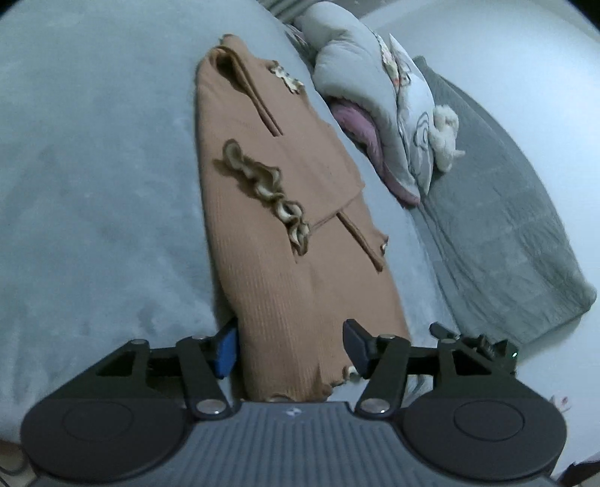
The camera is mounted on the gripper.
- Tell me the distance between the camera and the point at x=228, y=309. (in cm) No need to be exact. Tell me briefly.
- The point at x=228, y=309 is at a depth of 15 cm.
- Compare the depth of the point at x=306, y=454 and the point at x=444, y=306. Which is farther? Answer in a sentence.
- Of the point at x=306, y=454 and the point at x=444, y=306, the camera is farther from the point at x=444, y=306.
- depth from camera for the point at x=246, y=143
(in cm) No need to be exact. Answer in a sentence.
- Seen from the camera, the point at x=246, y=143 lies at a depth of 21 cm.
